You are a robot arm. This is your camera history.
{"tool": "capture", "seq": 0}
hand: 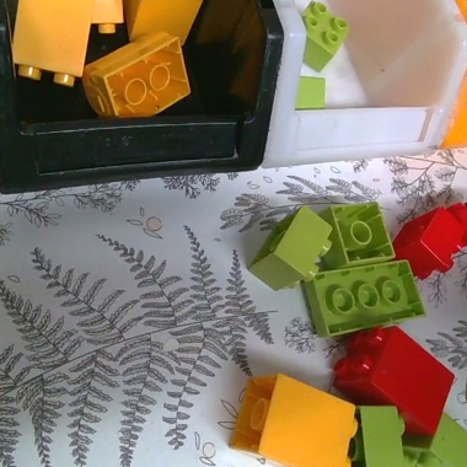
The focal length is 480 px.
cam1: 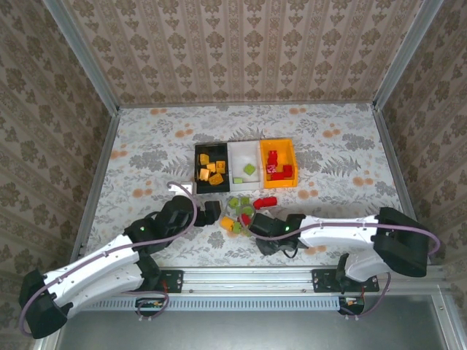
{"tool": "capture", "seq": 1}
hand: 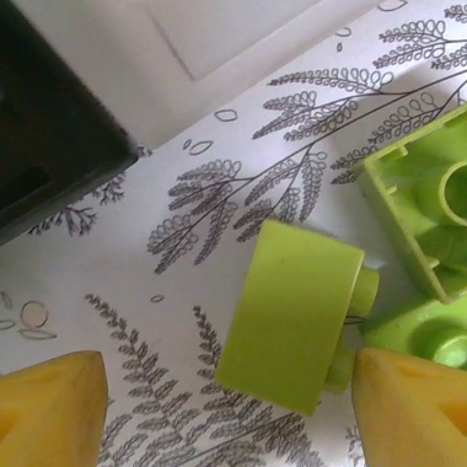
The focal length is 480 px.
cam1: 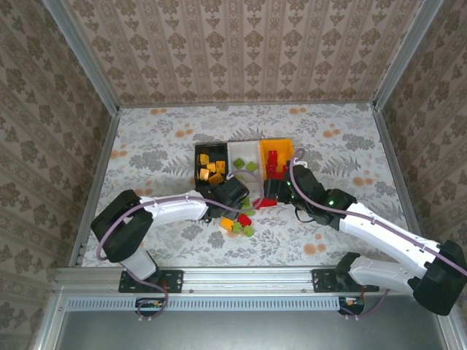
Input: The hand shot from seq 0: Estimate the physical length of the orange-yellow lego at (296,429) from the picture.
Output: 1.9 inches
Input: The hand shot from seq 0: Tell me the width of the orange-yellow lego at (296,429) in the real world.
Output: 1.2 inches
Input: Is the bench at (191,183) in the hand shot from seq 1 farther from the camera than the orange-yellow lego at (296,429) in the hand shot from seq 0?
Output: no
